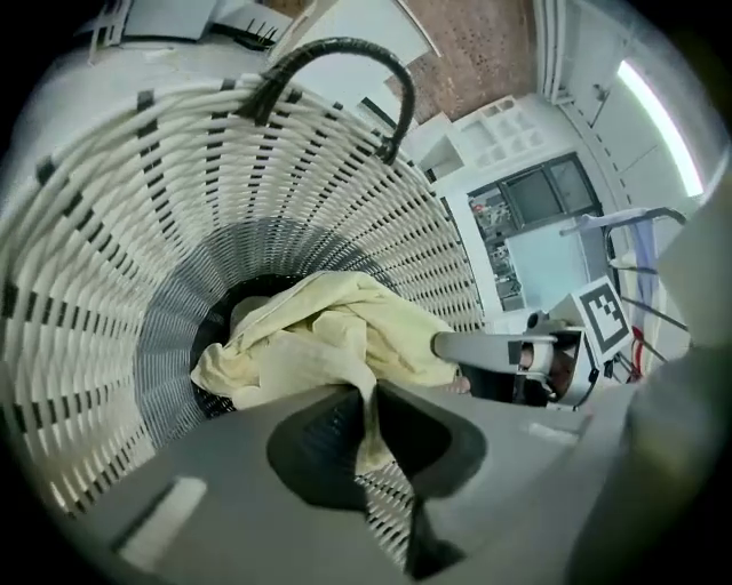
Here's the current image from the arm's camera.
Point (418,145) lies at roughly 2.0 m from the camera.
Of the two, point (466,214) and point (415,152), the one nearest the camera is point (415,152).
The 3D distance between point (418,145) and point (498,295) comes to 2.6 m.
The estimated depth of point (499,296) from the camera is 2.3 m.
Point (515,199) sits 2.1 m from the camera.
Looking through the camera, point (498,295) is about 2.3 m away.
In camera coordinates, point (474,271) has a depth of 2.5 m.
